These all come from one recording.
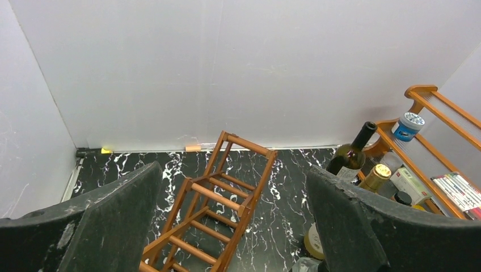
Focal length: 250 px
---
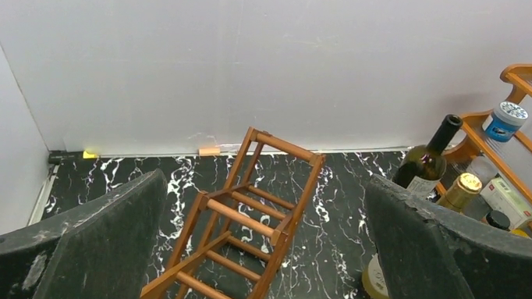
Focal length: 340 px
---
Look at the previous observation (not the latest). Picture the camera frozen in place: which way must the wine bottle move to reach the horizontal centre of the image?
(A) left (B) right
(A) left
